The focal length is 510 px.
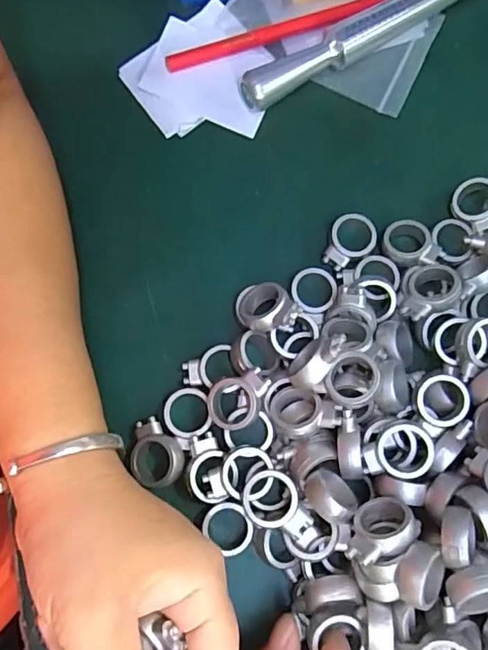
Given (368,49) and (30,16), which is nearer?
(368,49)

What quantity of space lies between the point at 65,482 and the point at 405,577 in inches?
5.66

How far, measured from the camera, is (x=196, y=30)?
0.316 meters

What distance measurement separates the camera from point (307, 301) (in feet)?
0.915

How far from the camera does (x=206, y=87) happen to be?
312 mm

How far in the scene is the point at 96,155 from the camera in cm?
29.8

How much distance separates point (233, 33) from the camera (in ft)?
1.038

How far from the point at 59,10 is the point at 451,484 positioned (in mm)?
402

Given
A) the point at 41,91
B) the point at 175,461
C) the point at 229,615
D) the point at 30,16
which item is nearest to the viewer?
the point at 229,615

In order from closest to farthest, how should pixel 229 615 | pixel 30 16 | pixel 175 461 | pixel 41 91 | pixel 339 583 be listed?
1. pixel 229 615
2. pixel 339 583
3. pixel 175 461
4. pixel 41 91
5. pixel 30 16

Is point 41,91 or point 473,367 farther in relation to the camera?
point 41,91

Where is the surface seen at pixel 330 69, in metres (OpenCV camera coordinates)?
(0.052, -0.153, 0.313)

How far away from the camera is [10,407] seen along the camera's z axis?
20.3 cm

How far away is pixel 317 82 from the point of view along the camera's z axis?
1.044 feet

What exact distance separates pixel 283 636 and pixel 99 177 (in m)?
0.254

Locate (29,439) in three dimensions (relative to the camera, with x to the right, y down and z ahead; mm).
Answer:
(-83, 45, 200)

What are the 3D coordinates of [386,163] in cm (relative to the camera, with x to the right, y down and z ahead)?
(8.5, -9.6, 30.9)

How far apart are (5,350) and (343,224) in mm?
186

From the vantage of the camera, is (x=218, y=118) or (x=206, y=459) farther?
(x=218, y=118)

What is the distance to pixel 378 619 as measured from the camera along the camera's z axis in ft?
0.724

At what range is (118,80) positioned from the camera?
12.45 inches

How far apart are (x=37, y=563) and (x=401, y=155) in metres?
0.281
